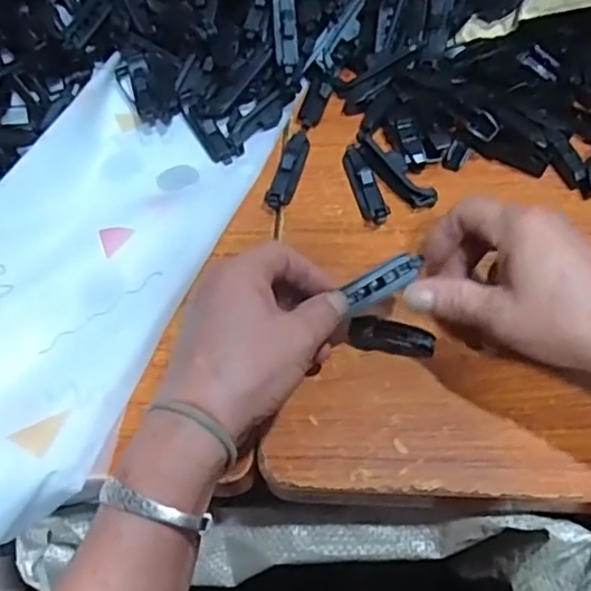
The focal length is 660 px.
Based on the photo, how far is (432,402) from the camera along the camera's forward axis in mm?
391

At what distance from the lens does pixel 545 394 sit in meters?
0.390

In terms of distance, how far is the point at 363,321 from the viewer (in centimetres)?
41.6

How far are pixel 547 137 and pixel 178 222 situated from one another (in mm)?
273

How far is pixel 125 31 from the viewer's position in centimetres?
53.6

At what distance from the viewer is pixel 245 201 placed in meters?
0.472

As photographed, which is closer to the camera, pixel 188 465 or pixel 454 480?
pixel 188 465

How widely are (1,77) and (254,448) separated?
36.6 cm

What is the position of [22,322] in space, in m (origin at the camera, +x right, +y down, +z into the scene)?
(-0.176, 0.017, 0.423)

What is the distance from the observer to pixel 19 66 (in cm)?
53.8

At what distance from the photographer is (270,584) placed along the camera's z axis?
0.687 m

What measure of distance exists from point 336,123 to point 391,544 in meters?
0.310

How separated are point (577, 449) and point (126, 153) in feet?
1.240

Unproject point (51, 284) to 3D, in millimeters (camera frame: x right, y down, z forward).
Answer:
(-160, -7, 432)

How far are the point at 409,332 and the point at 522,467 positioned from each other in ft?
0.336

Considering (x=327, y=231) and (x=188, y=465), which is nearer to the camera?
(x=188, y=465)

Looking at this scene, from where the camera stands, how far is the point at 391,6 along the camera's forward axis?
520 mm

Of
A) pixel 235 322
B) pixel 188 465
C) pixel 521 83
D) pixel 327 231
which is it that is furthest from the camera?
pixel 521 83

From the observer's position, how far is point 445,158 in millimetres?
480

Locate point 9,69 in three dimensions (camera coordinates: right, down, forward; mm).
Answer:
(-231, -183, 530)

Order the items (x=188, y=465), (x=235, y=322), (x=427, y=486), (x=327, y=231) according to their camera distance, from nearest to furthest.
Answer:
(x=188, y=465), (x=235, y=322), (x=427, y=486), (x=327, y=231)

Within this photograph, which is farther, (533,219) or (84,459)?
(84,459)

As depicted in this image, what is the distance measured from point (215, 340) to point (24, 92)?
33.6 centimetres
